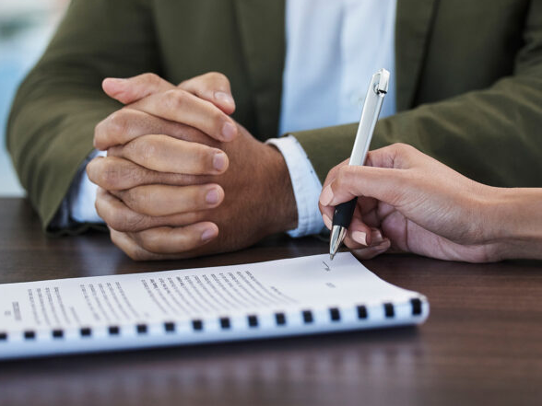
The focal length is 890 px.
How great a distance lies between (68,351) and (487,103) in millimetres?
611

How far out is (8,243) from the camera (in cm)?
90

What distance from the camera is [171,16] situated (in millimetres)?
1334

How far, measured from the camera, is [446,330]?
573 mm

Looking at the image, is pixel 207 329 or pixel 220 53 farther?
pixel 220 53

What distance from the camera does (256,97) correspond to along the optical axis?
1328 mm

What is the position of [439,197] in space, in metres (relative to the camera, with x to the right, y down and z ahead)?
(0.14, 0.00, 0.75)

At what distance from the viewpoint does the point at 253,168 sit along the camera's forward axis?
0.90m

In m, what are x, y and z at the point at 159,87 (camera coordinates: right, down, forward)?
(-0.12, -0.12, 0.94)

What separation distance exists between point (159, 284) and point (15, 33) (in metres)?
6.52

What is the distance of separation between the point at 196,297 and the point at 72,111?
0.59m

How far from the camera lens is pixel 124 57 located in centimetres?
135

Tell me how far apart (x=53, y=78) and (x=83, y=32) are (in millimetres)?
101

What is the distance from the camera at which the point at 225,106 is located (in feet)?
2.96

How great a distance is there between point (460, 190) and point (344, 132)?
193 mm

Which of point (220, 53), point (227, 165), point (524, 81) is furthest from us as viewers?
point (220, 53)

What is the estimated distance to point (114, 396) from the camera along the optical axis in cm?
48

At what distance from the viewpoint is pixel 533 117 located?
98 cm

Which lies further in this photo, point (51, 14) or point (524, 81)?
point (51, 14)

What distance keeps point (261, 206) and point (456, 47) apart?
1.61 feet

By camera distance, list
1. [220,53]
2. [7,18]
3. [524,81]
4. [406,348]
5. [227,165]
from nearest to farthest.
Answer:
[406,348] < [227,165] < [524,81] < [220,53] < [7,18]

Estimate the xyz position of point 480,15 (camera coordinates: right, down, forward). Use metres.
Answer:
(0.29, -0.26, 1.20)

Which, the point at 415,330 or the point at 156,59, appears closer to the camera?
the point at 415,330
